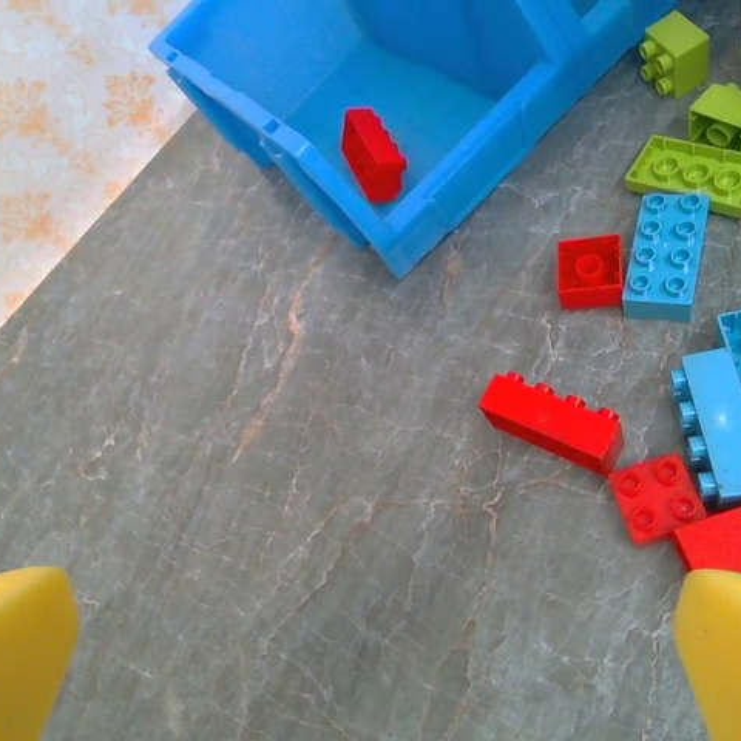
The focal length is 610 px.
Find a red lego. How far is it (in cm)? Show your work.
Location: (584, 436)
Endpoints: (485, 390), (621, 449)
Apparent span = sqrt((621 - 485)**2 + (449 - 390)**2) = 148 px
Real span ~ 6.7 cm
Depth = focal length * real span / apparent span = 610 * 6.7 / 148 = 27.6 cm
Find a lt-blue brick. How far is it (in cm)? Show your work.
Location: (670, 235)
Endpoints: (655, 318), (678, 195)
Apparent span = sqrt((678 - 655)**2 + (318 - 195)**2) = 125 px
Real span ~ 6.6 cm
Depth = focal length * real span / apparent span = 610 * 6.6 / 125 = 32.2 cm
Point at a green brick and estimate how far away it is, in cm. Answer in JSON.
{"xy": [670, 165], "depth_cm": 33.2}
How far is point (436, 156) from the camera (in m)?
0.41
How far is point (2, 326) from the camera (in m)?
0.56
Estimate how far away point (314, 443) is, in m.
0.37
